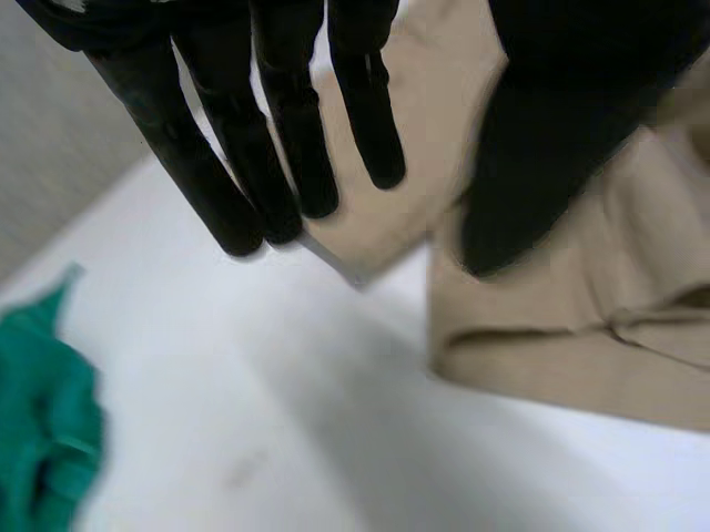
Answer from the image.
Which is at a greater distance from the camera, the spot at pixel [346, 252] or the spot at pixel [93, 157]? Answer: the spot at pixel [93, 157]
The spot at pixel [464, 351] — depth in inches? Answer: 10.1 inches
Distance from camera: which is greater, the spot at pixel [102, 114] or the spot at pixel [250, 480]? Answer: the spot at pixel [102, 114]
